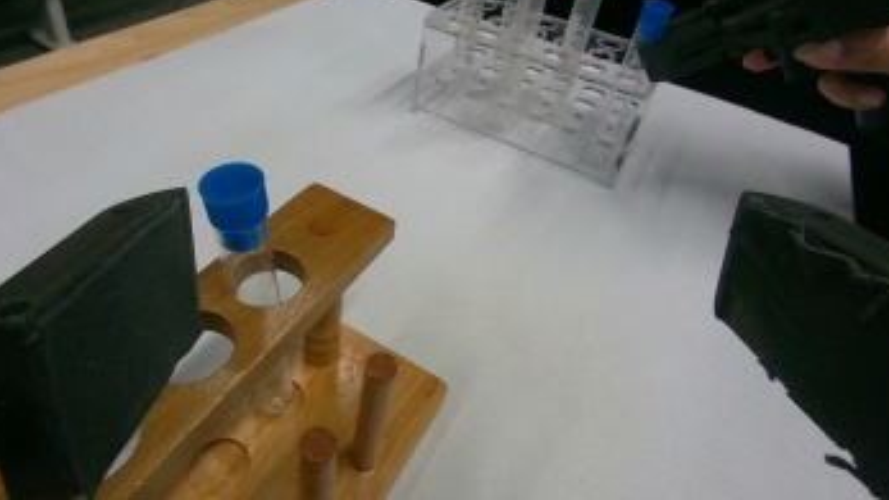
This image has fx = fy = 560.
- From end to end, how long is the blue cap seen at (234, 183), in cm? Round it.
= 2
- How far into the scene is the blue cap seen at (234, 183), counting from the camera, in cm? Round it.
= 14
